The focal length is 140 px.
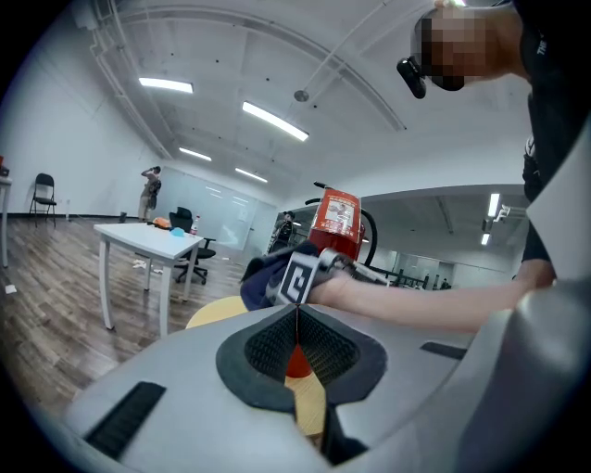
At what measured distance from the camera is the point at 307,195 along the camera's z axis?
174.31 inches

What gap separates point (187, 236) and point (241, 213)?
4726 mm

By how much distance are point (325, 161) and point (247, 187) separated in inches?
141.83

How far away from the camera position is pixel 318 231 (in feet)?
0.969

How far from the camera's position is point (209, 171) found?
511.1 cm

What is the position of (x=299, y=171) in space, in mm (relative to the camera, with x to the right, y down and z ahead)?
(158, -2529, 5105)

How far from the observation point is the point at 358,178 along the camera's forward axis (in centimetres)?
257.3

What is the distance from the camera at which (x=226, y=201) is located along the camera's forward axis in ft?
17.852

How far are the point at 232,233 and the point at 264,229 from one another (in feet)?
4.592

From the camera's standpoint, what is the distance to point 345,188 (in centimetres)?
288.7

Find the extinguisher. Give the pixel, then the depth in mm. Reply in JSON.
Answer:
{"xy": [338, 220], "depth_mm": 273}

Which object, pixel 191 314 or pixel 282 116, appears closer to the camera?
pixel 191 314

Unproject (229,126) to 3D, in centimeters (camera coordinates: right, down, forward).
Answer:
(-204.9, -338.9, 342.3)

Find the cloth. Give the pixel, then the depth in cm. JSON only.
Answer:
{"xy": [266, 278], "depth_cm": 25.6}

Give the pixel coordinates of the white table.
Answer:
(147, 241)

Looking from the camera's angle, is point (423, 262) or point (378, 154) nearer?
point (378, 154)

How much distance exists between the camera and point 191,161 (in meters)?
4.734

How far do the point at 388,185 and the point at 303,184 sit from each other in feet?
11.067

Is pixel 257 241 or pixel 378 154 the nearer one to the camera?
pixel 378 154

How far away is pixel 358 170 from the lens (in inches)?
104.33
